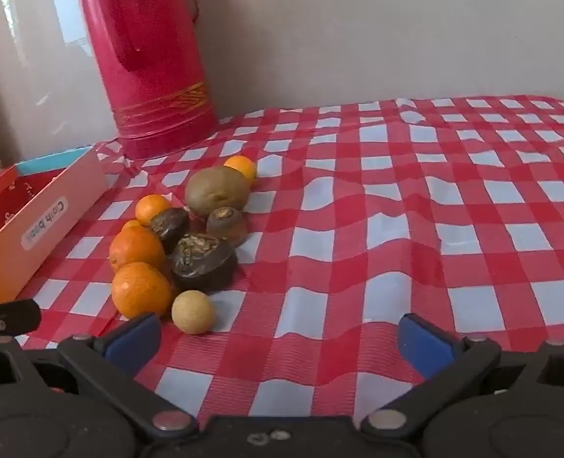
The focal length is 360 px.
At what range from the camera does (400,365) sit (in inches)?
6.54

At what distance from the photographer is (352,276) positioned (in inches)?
8.99

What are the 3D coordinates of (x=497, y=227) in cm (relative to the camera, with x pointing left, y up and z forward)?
(-16.4, 0.2, 24.3)

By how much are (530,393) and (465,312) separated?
14.5cm

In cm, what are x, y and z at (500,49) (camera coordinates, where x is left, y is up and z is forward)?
(-34.4, 28.3, 44.8)

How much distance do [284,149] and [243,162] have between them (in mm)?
95

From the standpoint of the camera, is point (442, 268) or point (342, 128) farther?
point (342, 128)

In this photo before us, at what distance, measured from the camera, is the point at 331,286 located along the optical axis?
23.1 cm

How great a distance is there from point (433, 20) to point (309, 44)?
0.20 meters

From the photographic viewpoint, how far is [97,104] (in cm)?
62.2

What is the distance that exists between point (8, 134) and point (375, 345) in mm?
942

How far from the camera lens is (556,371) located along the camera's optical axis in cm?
6.7

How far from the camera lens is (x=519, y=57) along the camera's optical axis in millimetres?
445

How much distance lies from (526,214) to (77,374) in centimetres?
30.6

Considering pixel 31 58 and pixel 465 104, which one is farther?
pixel 31 58

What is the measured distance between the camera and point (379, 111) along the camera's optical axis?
479mm

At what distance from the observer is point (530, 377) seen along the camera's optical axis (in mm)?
61

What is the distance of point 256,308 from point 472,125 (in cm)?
35.6

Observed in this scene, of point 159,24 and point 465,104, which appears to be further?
point 465,104

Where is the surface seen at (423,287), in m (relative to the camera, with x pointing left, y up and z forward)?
(-0.085, -0.035, 0.206)

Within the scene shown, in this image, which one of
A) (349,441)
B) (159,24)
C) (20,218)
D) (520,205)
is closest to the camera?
(349,441)

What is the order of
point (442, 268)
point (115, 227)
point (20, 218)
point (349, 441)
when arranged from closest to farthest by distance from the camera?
1. point (349, 441)
2. point (442, 268)
3. point (20, 218)
4. point (115, 227)

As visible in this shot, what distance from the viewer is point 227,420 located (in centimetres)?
5.7
